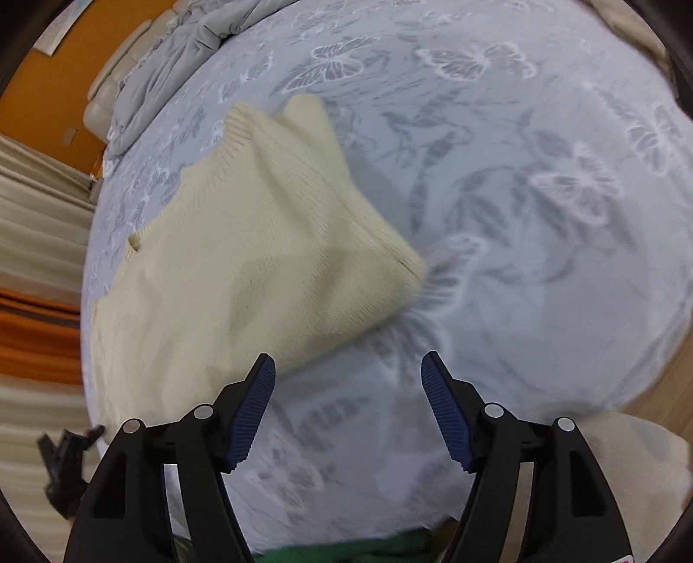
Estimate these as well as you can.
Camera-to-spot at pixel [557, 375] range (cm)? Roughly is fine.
10

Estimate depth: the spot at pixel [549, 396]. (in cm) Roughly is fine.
10

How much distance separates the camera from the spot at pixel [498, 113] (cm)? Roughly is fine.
14

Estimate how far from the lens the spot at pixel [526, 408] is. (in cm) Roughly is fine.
11

